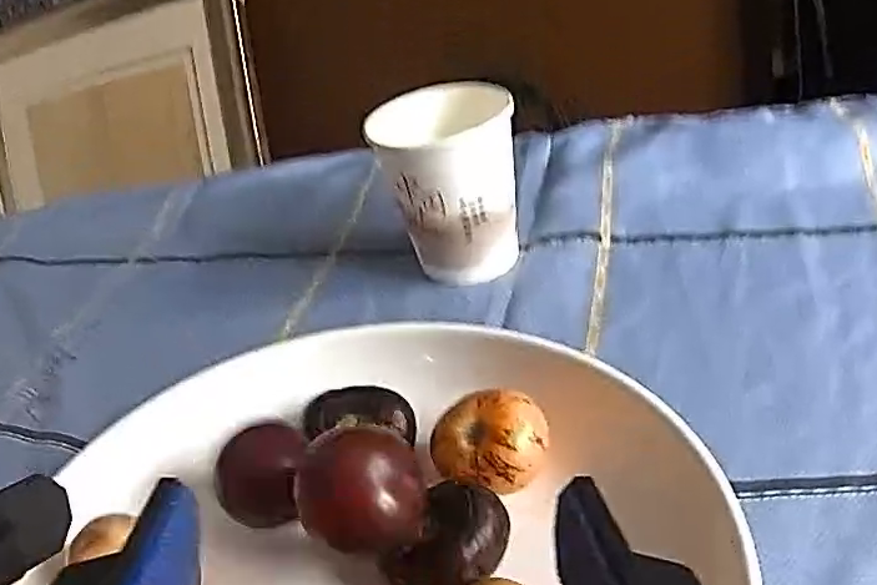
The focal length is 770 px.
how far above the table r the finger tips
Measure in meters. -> 0.119
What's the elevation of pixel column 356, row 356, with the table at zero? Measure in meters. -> 0.031
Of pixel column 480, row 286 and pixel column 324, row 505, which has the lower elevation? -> pixel column 480, row 286
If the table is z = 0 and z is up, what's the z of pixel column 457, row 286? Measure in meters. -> 0.000
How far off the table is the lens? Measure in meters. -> 0.220
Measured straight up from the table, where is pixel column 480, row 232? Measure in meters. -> 0.026
